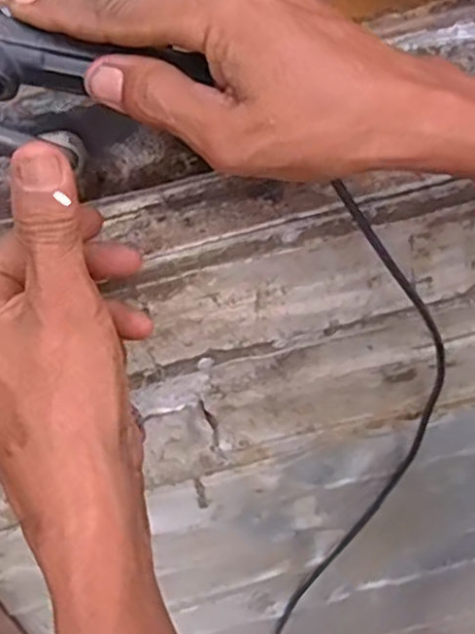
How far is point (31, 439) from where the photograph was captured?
0.840ft

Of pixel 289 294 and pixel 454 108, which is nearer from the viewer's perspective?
pixel 454 108

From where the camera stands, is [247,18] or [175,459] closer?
[247,18]

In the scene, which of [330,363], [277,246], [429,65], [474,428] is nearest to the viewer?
[429,65]

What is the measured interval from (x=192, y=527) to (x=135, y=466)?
27.8cm

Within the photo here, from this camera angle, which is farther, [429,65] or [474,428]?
[474,428]

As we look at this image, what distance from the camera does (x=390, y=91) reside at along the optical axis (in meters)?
0.255

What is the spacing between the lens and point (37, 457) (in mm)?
256

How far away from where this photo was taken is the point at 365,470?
1.783 feet

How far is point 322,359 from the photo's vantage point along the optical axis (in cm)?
43.1

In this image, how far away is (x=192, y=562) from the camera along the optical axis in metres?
0.594

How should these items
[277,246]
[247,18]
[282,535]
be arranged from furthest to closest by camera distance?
[282,535] > [277,246] > [247,18]

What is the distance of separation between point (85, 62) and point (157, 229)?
101 mm

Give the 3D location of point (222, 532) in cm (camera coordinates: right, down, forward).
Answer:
(-1.2, 16.0, 56.6)

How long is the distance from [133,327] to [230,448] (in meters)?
0.180

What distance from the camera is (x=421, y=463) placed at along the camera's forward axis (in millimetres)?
552

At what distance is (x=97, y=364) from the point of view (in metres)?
0.261

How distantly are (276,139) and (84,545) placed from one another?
0.156m

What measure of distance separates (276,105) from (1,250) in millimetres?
134

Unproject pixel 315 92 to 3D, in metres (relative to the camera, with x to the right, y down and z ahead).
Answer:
(0.028, -0.081, 0.247)

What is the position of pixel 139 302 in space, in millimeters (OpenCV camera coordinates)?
(-50, -8, 361)

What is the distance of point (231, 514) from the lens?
1.788 ft

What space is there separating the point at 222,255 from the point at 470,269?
5.64 inches
